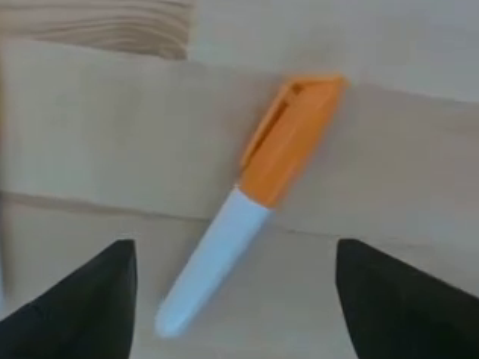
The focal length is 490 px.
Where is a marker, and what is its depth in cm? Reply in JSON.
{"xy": [294, 123], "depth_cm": 12.5}
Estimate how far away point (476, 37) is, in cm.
12.4
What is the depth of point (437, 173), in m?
0.14
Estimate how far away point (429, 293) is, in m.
0.08
